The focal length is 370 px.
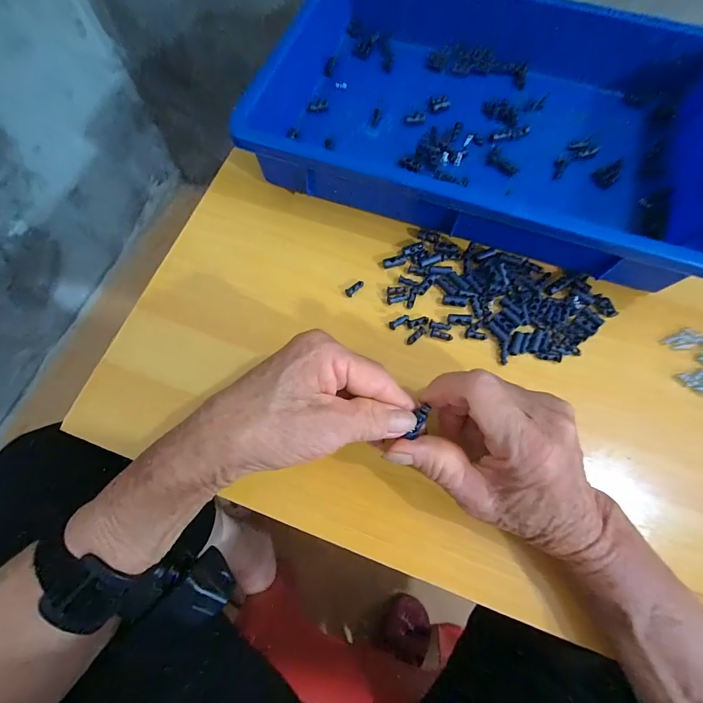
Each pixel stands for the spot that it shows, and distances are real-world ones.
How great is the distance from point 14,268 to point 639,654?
3.126 ft

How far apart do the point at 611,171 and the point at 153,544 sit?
17.50 inches

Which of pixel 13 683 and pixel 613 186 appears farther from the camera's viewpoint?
pixel 613 186

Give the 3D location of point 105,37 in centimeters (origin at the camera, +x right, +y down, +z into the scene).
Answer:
(-43.1, -55.1, 65.4)

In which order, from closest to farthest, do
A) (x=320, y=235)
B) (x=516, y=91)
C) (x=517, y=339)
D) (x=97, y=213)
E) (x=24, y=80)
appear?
(x=517, y=339), (x=320, y=235), (x=516, y=91), (x=24, y=80), (x=97, y=213)

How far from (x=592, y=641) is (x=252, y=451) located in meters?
0.222

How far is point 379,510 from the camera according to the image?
0.252 m

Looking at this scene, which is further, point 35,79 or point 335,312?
point 35,79

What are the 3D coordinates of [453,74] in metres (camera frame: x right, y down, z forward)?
(0.101, -0.275, 0.371)

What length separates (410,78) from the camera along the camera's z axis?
0.371 m

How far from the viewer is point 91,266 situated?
82.6 cm

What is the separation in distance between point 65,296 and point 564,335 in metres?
0.936

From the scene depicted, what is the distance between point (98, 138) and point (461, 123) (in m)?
0.729

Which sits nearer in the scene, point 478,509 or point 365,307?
point 478,509

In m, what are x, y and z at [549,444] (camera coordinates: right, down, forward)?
(0.095, 0.044, 0.179)

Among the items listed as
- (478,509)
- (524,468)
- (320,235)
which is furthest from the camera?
(320,235)

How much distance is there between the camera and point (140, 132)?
0.800m

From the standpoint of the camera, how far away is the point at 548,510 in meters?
0.193

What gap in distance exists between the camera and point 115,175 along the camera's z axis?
0.792m

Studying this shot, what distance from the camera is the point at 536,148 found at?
0.341 m

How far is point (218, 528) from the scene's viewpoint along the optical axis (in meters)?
0.426

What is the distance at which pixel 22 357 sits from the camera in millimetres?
756

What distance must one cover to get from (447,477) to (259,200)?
0.271 meters
